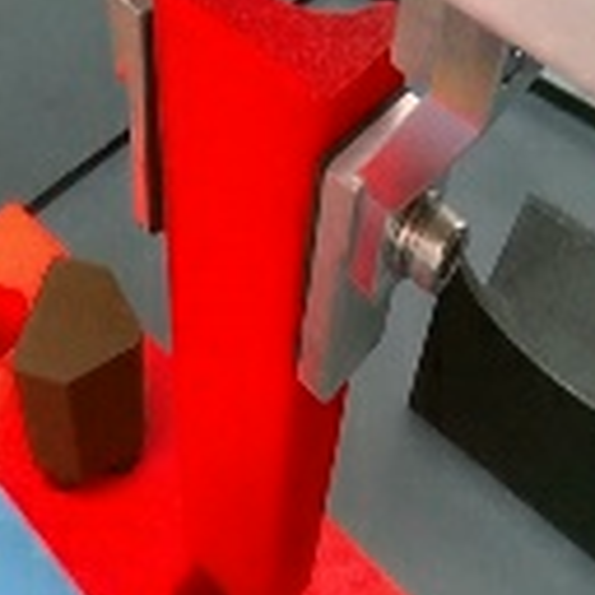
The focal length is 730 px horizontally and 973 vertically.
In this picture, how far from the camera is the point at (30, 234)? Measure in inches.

approx. 12.6 in

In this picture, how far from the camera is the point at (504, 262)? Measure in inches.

approx. 15.6 in

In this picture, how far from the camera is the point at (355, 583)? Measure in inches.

approx. 9.6 in

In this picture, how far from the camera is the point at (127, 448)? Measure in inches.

approx. 9.8 in

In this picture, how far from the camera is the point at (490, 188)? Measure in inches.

approx. 17.8 in

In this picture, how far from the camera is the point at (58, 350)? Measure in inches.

approx. 8.6 in

